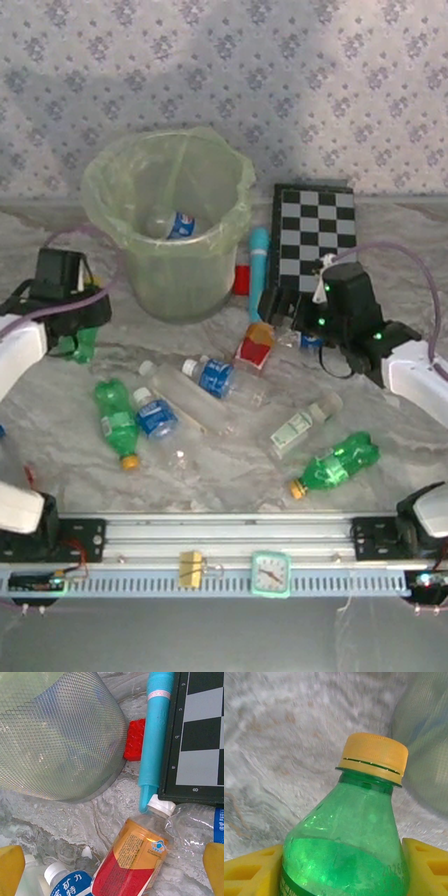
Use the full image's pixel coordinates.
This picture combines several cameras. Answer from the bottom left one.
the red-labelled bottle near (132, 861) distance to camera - 185mm
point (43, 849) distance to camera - 343mm
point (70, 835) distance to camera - 318mm
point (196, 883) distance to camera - 198mm
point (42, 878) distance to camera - 275mm
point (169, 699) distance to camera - 257mm
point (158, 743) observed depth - 244mm
